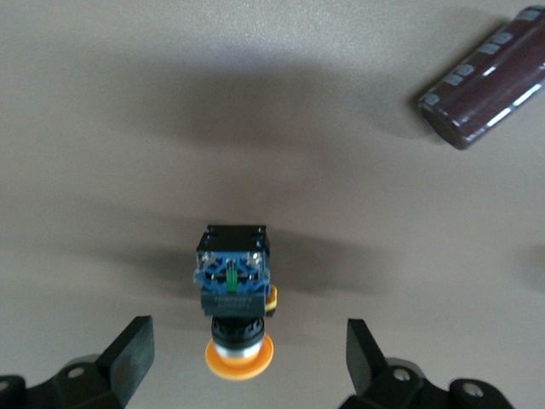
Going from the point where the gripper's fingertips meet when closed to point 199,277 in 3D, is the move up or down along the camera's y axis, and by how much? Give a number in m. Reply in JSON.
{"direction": "up", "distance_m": 0.025}

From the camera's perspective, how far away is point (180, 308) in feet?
0.660

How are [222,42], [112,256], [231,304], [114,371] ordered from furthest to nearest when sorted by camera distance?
[112,256] → [231,304] → [222,42] → [114,371]

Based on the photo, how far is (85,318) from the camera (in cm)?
20.3

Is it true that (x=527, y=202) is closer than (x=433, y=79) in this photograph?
No

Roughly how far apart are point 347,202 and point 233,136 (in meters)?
0.068

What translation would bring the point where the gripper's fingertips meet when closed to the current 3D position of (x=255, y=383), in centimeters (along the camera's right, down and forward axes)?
(-0.3, 6.4, 6.4)

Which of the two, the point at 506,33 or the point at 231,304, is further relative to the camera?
the point at 231,304

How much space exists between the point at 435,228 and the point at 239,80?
0.423 feet

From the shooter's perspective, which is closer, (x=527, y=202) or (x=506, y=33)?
(x=506, y=33)

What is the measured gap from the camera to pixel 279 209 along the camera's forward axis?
0.175 meters

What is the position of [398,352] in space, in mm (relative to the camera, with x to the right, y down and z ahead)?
(82, 97, 216)

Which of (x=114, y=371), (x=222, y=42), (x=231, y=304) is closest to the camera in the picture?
(x=114, y=371)

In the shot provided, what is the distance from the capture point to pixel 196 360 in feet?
0.715

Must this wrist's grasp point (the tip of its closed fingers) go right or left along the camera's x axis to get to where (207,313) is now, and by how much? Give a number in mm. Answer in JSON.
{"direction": "left", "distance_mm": 23}

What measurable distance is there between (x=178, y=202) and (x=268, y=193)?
4.8 centimetres

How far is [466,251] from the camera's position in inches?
7.31

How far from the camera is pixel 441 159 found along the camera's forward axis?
164 mm

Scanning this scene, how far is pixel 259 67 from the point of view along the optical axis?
0.147 m

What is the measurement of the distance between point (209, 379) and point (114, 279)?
0.317 feet

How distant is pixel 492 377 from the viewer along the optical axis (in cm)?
22.6

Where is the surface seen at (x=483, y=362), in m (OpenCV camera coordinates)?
(0.141, 0.106, 0.220)

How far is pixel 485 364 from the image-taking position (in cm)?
22.1

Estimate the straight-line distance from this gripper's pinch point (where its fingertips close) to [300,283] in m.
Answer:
0.042

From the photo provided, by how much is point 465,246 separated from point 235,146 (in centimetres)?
13.9

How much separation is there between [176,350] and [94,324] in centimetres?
5.4

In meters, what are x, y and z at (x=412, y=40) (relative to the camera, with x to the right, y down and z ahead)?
(0.060, -0.072, 0.143)
